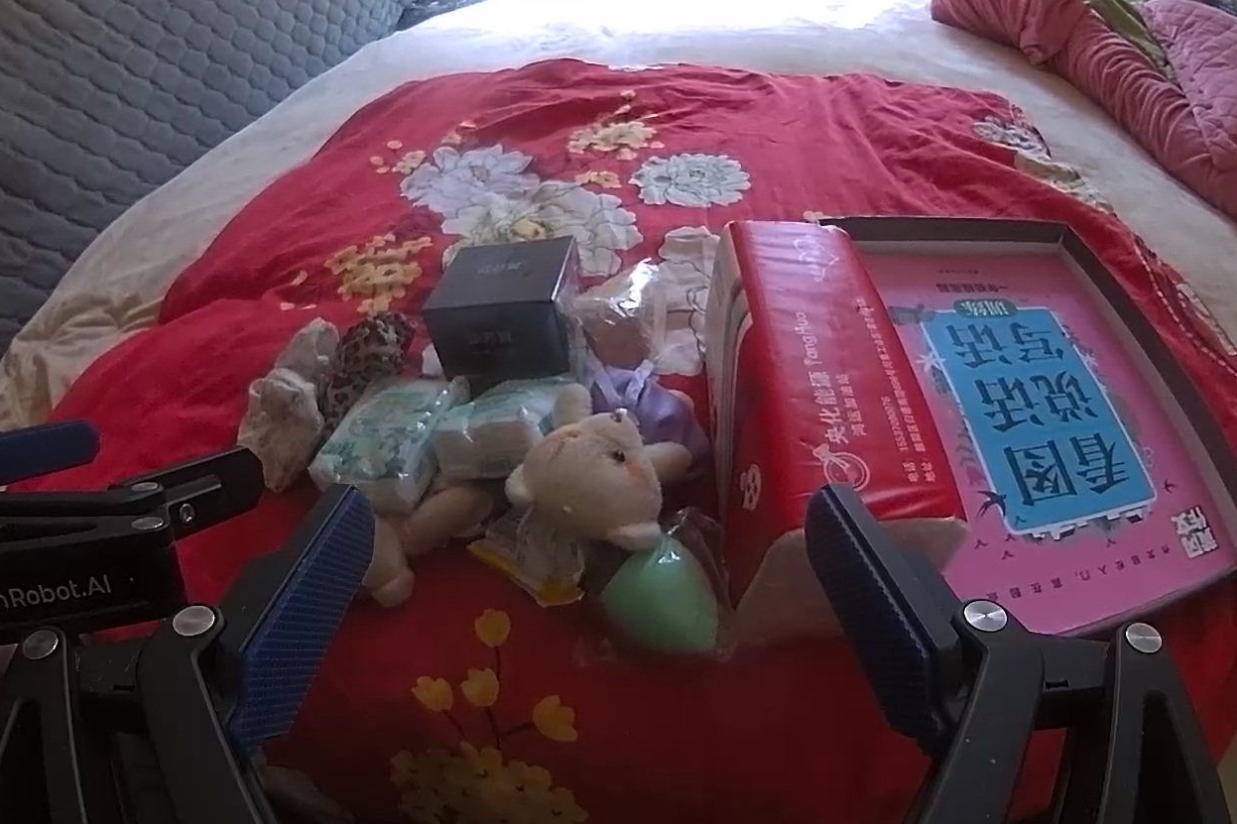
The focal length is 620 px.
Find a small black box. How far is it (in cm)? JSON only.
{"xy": [498, 309], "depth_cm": 30.9}
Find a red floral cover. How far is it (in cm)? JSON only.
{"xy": [476, 721], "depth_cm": 20.4}
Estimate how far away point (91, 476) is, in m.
0.293
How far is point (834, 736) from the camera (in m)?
0.182
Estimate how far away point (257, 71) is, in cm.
86.6
